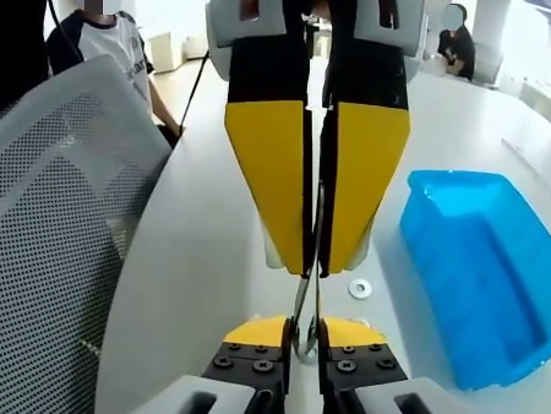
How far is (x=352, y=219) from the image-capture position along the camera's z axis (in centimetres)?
6.5

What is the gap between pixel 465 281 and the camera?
11.5cm

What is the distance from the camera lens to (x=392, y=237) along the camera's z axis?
0.655 ft

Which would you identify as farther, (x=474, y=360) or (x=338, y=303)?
(x=338, y=303)

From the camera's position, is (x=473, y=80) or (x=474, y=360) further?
(x=473, y=80)

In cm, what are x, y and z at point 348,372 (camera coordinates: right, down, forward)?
(2.1, 5.2, 6.6)

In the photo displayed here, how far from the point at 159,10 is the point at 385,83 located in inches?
184.24

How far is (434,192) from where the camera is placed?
7.25 inches

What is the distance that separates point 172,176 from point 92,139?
0.329 ft

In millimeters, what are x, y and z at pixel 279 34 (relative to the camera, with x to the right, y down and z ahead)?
(0, -50, 63)

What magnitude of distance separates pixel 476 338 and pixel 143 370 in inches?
7.84

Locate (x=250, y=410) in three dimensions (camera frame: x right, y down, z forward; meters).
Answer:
(-0.008, 0.048, 0.047)

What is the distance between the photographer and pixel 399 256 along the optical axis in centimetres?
18.4

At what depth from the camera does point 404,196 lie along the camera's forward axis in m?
0.23

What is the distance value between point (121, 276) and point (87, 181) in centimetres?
9.7

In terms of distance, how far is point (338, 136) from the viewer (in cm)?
6.3

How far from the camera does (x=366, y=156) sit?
0.06m

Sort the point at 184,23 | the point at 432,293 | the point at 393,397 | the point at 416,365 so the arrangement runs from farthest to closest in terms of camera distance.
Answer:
1. the point at 184,23
2. the point at 432,293
3. the point at 416,365
4. the point at 393,397

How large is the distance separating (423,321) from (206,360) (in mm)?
143

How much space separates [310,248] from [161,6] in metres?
4.70

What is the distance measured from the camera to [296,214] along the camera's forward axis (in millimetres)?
66

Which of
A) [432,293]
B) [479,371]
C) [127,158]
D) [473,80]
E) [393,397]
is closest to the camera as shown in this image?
[393,397]

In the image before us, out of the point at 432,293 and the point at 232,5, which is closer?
the point at 232,5
